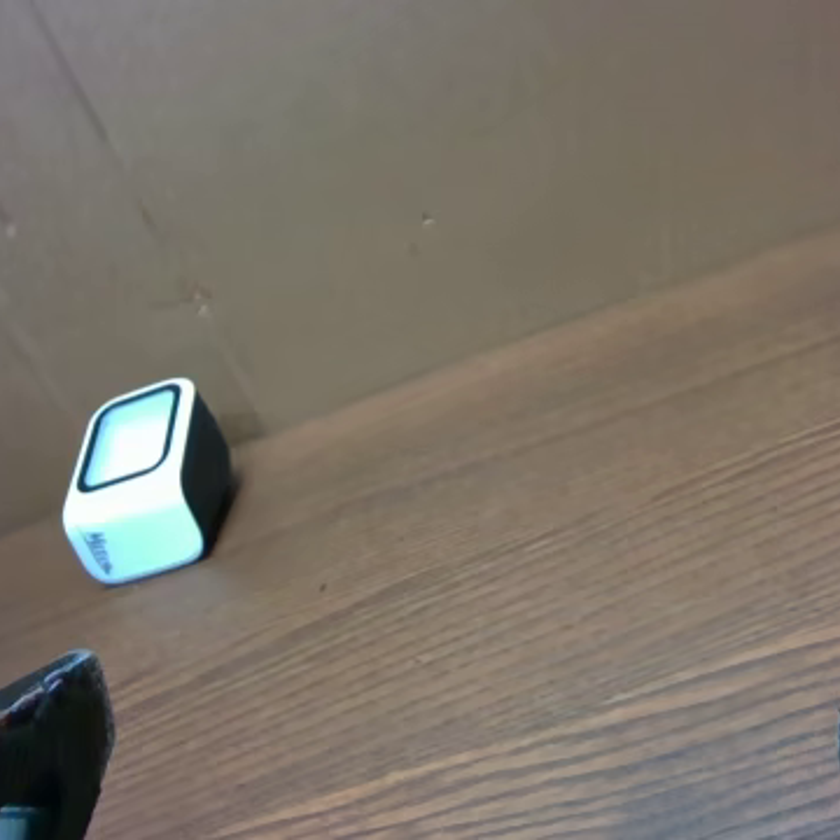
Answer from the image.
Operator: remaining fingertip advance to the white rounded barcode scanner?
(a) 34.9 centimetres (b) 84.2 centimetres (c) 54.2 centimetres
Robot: (a) 34.9 centimetres
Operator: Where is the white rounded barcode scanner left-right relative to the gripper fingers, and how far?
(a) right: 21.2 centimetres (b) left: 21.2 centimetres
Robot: (b) left: 21.2 centimetres
